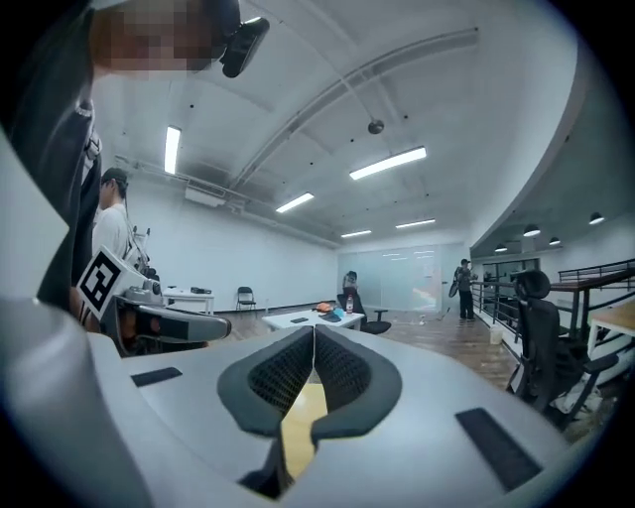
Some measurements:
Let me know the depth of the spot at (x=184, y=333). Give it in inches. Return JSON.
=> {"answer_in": 4.8}
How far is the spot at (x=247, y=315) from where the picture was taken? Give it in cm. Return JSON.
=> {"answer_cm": 396.7}
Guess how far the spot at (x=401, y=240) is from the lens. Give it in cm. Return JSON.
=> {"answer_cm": 566.0}
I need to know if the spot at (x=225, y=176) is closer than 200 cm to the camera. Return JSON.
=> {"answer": false}
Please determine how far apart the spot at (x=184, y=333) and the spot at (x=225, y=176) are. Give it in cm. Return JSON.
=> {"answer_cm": 430.5}
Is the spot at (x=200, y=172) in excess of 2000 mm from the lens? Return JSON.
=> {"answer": true}
